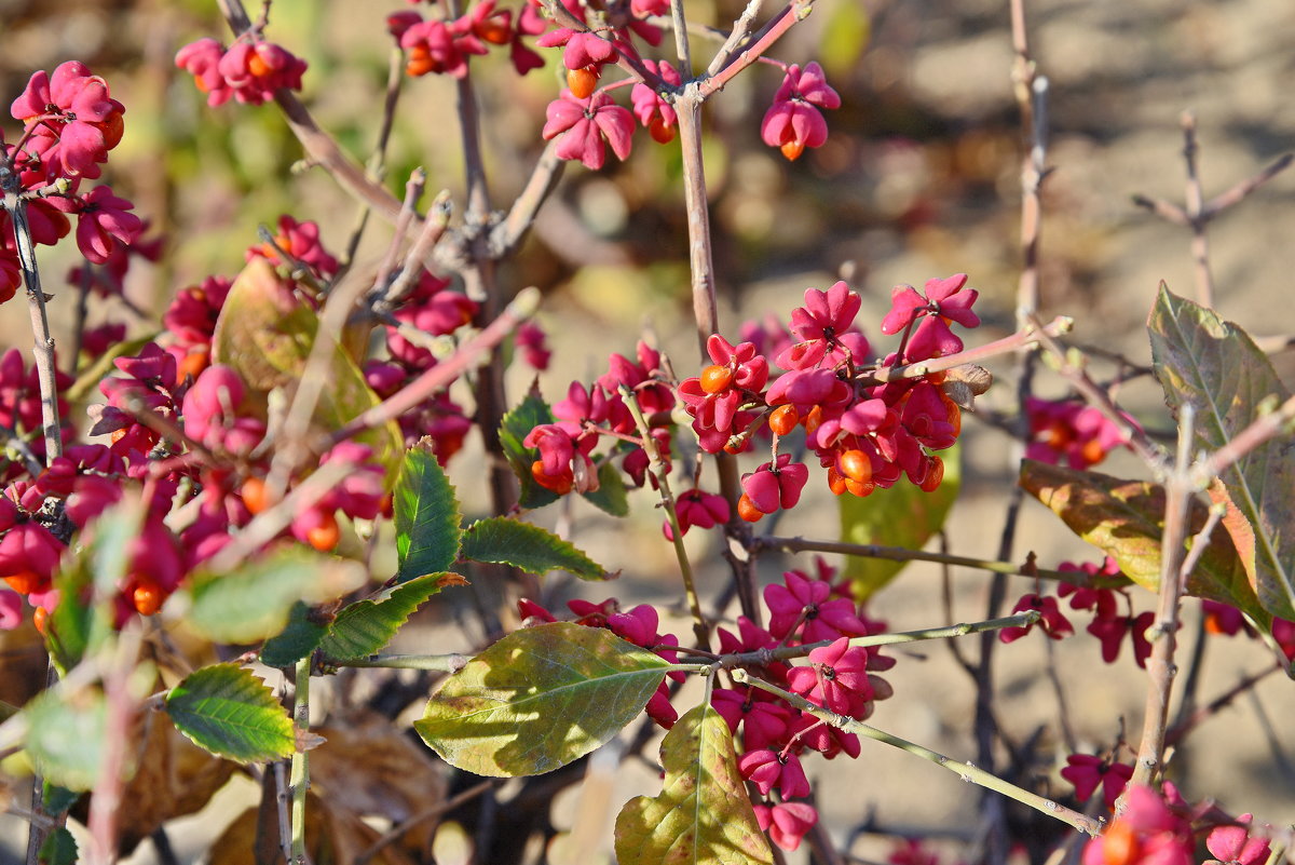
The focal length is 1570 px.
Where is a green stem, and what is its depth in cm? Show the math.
Location: (856, 642)
Edge pixels: (669, 670), (1040, 618)
Apparent size = √((1040 - 669)² + (670 - 618)²) = 375 px
True size ≈ 6.0 cm
Depth = focal length · true size / apparent size = 1570 · 6.0 / 375 = 25.1 cm
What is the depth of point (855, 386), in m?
0.239
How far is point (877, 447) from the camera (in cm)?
23.9
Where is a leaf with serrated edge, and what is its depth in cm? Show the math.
Location: (1140, 530)
Edge pixels: (1021, 465), (1269, 618)
Apparent size = √((1269 - 1021)² + (618 - 465)²) = 291 px
True size ≈ 5.1 cm
Depth = focal length · true size / apparent size = 1570 · 5.1 / 291 = 27.5 cm
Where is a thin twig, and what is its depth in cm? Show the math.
Location: (1164, 609)
Edge pixels: (1118, 811), (1187, 407)
Apparent size = √((1187 - 1118)² + (811 - 407)²) = 410 px
True size ≈ 5.7 cm
Depth = focal length · true size / apparent size = 1570 · 5.7 / 410 = 21.8 cm
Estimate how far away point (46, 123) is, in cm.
25.3
